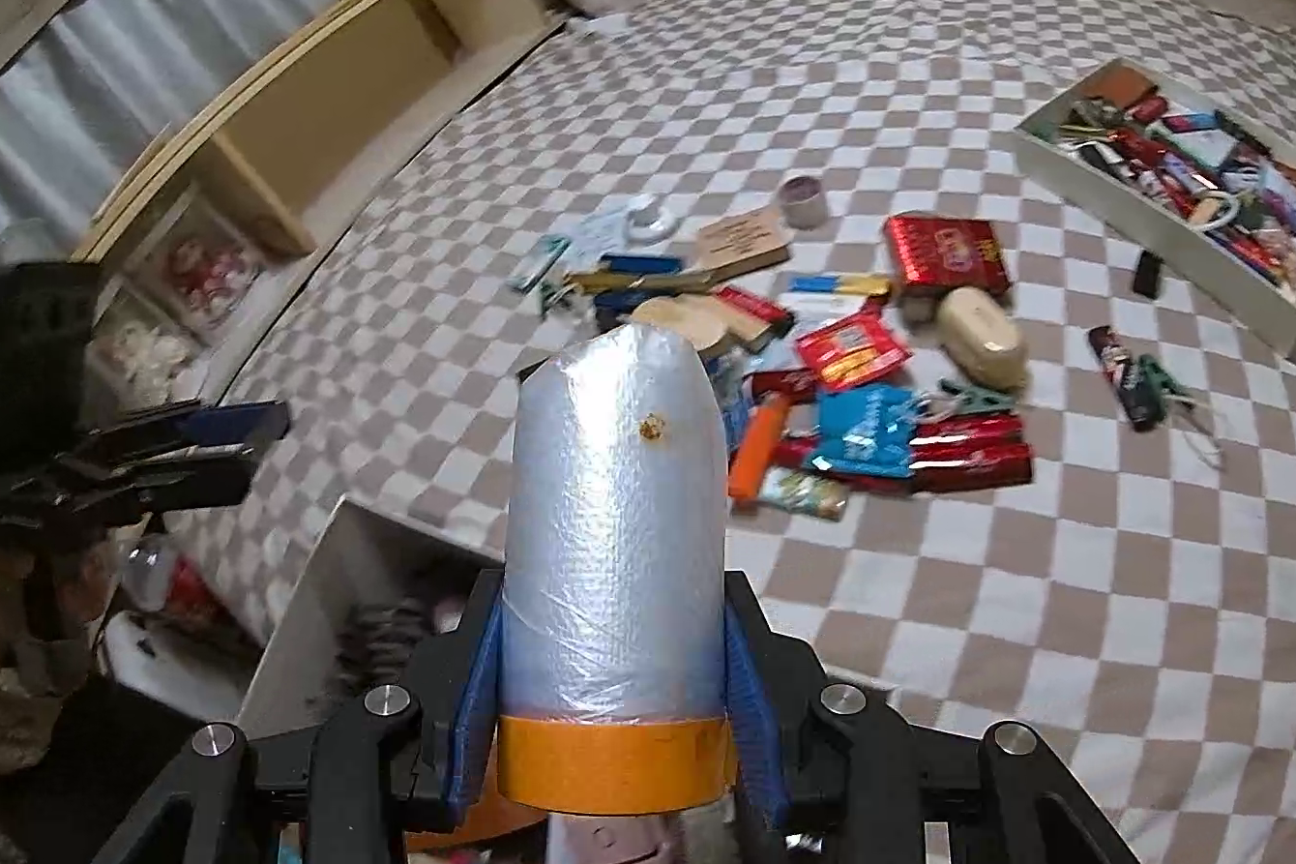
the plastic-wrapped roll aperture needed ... 3.8 cm
